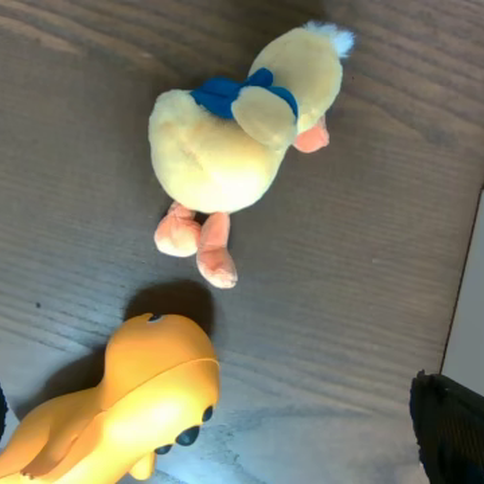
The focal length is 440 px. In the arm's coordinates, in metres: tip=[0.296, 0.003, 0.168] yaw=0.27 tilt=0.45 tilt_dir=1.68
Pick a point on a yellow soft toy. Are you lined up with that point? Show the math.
Yellow soft toy: at (229, 125)
Going straight down, the gripper lands at: (179, 293)
Offset right in the picture ~ 0.021 m
Offset up in the picture ~ 0.088 m
Picture right, in the arm's axes = (cos(yaw), sin(yaw)) = (cos(0.27), sin(0.27)) = (0.964, 0.267)
Picture up, in the arm's axes = (-sin(yaw), cos(yaw)) = (-0.267, 0.964)
Move = offset right * picture right + offset up * picture up = 0.021 * (0.964, 0.267) + 0.088 * (-0.267, 0.964) = (-0.003, 0.090) m
Target = tip + move = (0.296, 0.003) + (-0.003, 0.090) = (0.293, 0.093) m
Distance to move = sqrt((-0.003)**2 + 0.090**2) = 0.090 m
Lined up (within 0.02 m)? 0.090 >= 0.02, so no
